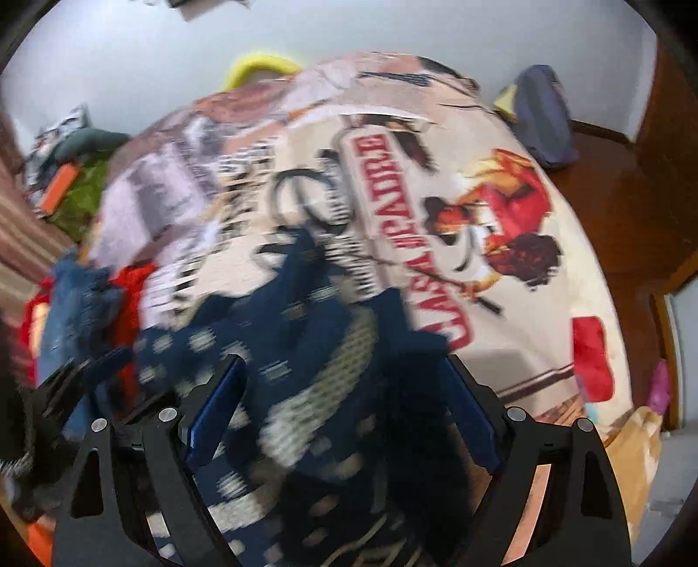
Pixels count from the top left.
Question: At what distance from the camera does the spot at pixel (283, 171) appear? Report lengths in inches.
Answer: I'd say 11.2 inches.

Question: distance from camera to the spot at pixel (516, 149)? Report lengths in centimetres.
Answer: It's about 25.6 centimetres away.

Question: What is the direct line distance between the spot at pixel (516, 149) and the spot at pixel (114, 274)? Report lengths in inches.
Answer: Just about 24.1 inches.

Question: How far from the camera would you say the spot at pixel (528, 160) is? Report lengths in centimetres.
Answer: I'd say 25.2 centimetres.

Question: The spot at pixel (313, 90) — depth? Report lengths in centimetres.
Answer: About 34.2 centimetres.

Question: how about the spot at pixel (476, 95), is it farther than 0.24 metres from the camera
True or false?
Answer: True

